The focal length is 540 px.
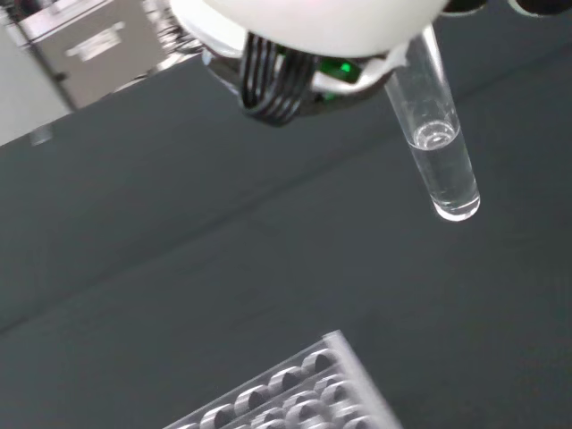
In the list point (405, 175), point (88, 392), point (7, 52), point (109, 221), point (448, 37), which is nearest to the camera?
point (88, 392)

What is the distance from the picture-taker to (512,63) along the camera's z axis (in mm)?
612

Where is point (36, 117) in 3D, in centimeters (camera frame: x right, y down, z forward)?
(-71.3, -27.7, 155.8)

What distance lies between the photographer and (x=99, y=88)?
6.672 ft

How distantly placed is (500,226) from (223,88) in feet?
1.32

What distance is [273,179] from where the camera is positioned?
57.4 cm

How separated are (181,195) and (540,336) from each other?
371 millimetres

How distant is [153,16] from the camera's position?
2.29 m

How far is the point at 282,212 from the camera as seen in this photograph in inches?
21.20

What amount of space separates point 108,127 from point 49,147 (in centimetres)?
8.0

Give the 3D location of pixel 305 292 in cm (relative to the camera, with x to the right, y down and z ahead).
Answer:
(1.4, 6.6, 46.7)

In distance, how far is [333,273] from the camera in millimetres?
474

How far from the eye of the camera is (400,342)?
416 millimetres

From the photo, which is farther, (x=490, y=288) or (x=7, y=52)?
(x=7, y=52)

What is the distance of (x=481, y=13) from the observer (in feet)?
2.27

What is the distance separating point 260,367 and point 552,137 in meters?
0.35

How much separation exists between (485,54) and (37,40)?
1641 millimetres

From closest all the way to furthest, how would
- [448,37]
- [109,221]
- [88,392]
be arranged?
[88,392]
[109,221]
[448,37]

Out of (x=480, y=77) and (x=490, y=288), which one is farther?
(x=480, y=77)

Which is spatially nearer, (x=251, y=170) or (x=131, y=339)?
(x=131, y=339)

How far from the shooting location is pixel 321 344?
1.184 ft

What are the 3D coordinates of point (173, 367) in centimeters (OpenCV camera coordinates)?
(-9.4, 12.5, 44.8)

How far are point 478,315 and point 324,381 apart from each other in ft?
0.45
